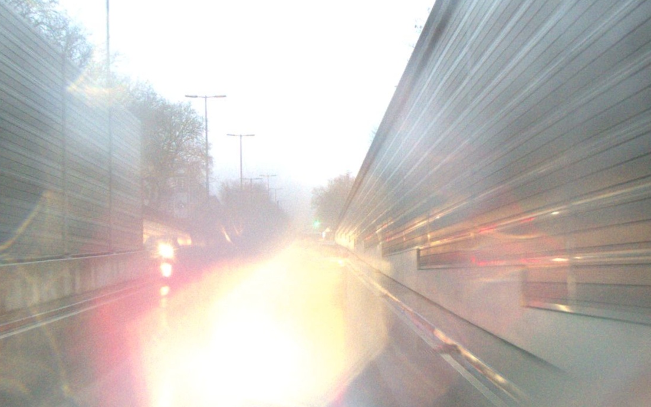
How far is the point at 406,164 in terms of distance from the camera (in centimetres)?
2740

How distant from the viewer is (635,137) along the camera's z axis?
803 centimetres

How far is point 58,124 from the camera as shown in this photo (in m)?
21.3

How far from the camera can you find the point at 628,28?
8.21 metres

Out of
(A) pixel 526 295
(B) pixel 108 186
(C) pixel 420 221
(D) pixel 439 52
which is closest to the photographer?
(A) pixel 526 295

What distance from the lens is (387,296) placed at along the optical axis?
24.9 meters

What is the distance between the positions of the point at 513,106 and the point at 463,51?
442cm

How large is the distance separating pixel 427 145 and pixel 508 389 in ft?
43.7

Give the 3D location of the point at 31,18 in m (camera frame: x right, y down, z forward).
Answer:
(-5.91, -3.54, 19.24)

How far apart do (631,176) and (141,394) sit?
5008 mm

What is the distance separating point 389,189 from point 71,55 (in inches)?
570

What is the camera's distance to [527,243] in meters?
12.1

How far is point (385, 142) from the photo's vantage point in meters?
35.4

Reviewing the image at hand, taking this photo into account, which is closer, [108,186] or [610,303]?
[610,303]

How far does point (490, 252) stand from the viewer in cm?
1460

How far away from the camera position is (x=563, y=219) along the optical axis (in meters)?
10.4

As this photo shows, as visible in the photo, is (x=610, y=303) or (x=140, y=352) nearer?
(x=610, y=303)

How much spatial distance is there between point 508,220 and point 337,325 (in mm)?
11699

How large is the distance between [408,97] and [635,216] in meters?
19.1

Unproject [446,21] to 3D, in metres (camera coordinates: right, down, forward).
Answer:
(2.38, -3.42, 18.93)

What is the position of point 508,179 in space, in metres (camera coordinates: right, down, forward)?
(2.55, -0.31, 13.27)

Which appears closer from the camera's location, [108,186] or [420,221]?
[420,221]

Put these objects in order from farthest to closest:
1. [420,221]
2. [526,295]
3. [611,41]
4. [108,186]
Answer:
[108,186]
[420,221]
[526,295]
[611,41]
